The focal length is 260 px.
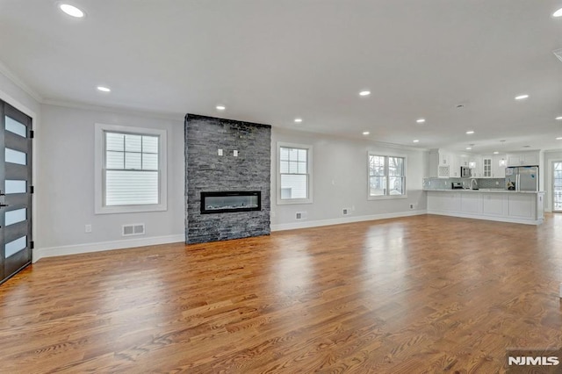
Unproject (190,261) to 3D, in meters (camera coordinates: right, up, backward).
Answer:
(-1.39, -1.15, -4.00)

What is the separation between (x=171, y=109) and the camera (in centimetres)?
470

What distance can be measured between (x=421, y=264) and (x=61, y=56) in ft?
17.0

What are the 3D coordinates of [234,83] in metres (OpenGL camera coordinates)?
(-0.64, 1.42, -3.55)

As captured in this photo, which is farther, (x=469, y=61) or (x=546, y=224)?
(x=546, y=224)

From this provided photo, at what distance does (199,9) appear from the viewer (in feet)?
6.57

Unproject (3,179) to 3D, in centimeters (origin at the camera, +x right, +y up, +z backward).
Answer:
(-337, 9, -314)

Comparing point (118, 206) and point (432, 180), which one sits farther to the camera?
point (432, 180)

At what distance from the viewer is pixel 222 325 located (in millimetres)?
2178

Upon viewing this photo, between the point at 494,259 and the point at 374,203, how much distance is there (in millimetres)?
4452

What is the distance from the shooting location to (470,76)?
323cm

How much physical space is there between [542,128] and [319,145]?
17.5 feet

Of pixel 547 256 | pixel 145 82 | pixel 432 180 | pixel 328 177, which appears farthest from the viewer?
pixel 432 180

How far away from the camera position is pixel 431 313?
91.9 inches

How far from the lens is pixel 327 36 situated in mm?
2371

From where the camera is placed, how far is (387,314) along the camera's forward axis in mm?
2330

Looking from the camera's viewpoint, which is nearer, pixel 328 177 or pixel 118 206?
pixel 118 206

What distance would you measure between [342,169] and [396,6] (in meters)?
5.84

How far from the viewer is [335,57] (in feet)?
9.09

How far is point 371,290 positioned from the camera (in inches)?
113

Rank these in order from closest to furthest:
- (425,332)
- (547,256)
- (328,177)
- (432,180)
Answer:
(425,332) < (547,256) < (328,177) < (432,180)

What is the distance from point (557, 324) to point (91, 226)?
6138 millimetres

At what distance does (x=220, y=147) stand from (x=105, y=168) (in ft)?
6.91
